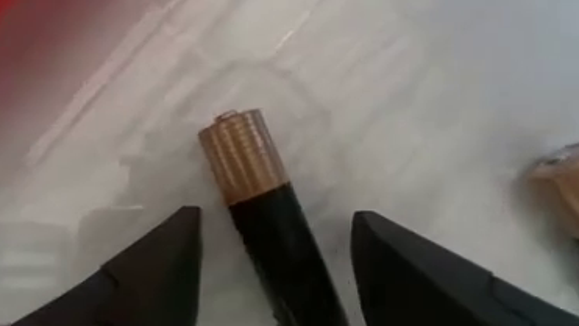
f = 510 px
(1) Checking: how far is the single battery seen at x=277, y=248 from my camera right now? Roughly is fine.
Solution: 9 cm
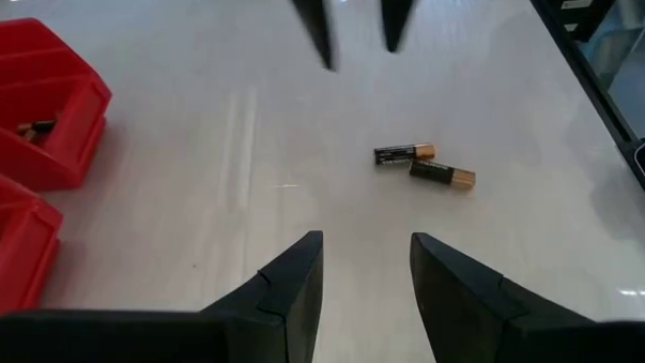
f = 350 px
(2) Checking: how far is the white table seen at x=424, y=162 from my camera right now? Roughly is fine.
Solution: 27 cm
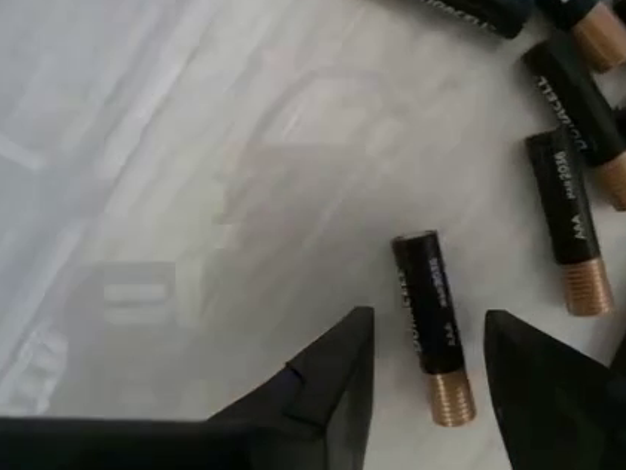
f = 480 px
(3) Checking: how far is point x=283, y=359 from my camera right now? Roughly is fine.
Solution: 10 cm
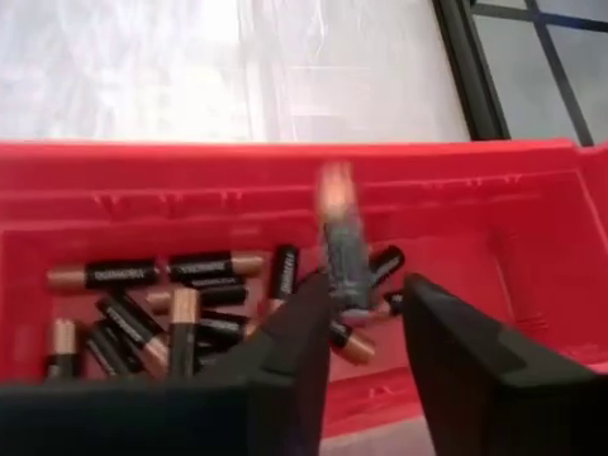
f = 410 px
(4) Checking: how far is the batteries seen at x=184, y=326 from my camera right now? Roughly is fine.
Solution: 20 cm
